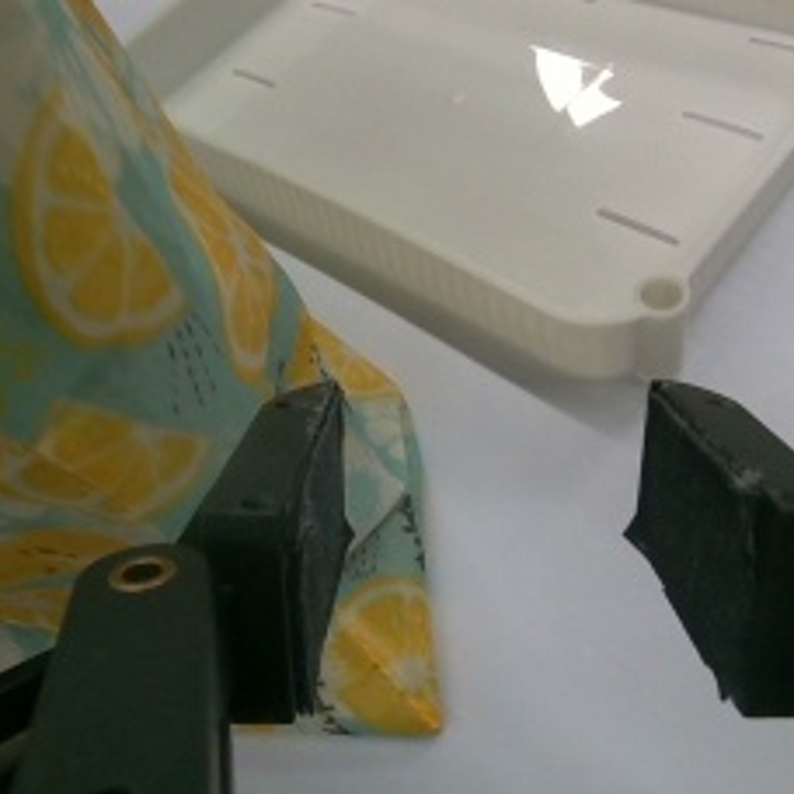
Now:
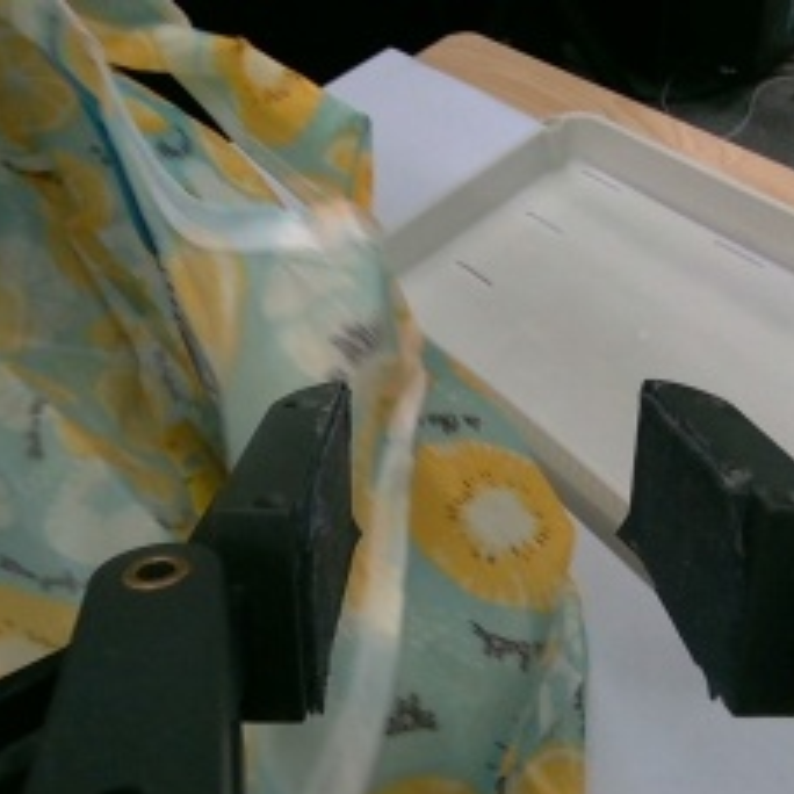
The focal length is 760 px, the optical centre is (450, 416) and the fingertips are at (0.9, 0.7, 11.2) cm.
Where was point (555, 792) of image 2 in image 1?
[386, 643]
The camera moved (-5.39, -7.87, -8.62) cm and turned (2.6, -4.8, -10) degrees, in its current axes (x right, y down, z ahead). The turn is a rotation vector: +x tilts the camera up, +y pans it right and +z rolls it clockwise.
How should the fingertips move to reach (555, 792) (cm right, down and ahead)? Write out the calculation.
Same point in image 1: (386, 643)
Lens distortion: small
Corrected for the turn = (386, 643) rotated by (-2.6, 4.8, 10) degrees = (407, 670)
Shift in x = 407 - 555 = -148 px
Pixels from centre = 407 - 450 = -43 px
Depth = (focal length × move right - pixels from centre × move ahead) / shift = (760 × (-5.39) - (-43) × (-8.62)) / (-148) = (-4096.4 - 370.66) / (-148) = -4467.06 / (-148) = 30.2 cm
Right of the camera = (x - centre x) × depth / focal length = (555 - 450) × 30.2 / 760 = 4.2 cm
Down from the camera = (y - centre y) × depth / focal length = (792 - 416) × 30.2 / 760 = 14.9 cm
From the fingertips = (right, down, depth) - fingertips = (4.2, 14.9, 30.2) - (0.9, 0.7, 11.2) = (3.3, 14.2, 19.0) cm
Between the fingers? no
